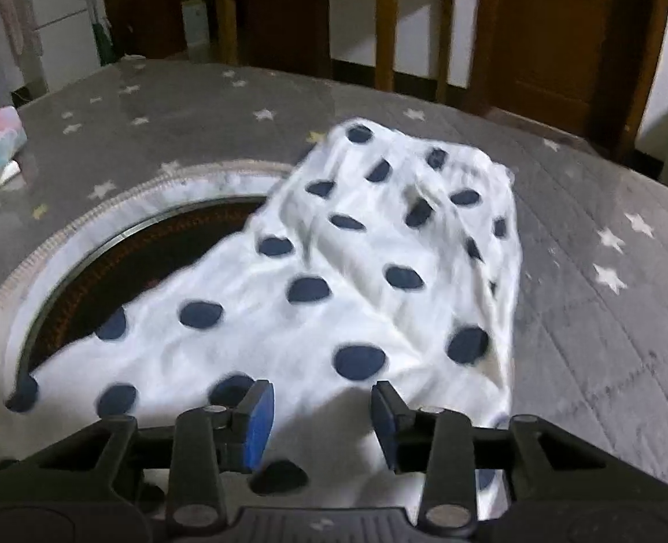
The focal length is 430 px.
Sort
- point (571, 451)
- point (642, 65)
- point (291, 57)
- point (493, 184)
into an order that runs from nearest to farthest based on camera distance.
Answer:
point (571, 451)
point (493, 184)
point (642, 65)
point (291, 57)

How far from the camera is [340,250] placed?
0.233 meters

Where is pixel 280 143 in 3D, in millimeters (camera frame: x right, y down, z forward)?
(-45, -110, 355)

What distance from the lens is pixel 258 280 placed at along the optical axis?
0.222 meters

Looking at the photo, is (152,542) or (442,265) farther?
(442,265)

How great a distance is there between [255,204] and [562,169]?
26.0 cm

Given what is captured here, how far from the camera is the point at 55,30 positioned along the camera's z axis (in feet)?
7.374

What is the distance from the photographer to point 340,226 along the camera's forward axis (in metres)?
0.246

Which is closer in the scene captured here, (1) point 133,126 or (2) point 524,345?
(2) point 524,345

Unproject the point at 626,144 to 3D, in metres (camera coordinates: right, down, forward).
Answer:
(1.359, -0.602, 1.608)

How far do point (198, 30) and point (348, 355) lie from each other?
3.673m

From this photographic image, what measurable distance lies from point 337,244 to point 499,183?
125 millimetres

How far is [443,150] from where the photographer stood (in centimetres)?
28.6

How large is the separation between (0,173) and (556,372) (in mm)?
480

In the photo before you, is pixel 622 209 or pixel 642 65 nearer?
pixel 622 209

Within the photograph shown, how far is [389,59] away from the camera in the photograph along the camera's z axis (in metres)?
1.292

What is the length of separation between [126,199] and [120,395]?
0.594 ft

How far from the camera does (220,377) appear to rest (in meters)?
0.181

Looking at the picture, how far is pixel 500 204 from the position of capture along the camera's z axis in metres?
0.261

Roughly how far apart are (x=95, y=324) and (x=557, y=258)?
0.921ft

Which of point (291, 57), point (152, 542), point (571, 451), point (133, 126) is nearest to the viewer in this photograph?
point (152, 542)

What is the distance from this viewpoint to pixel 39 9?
2.050m

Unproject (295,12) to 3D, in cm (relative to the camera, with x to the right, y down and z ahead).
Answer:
(-20.4, -146.7, 211.6)
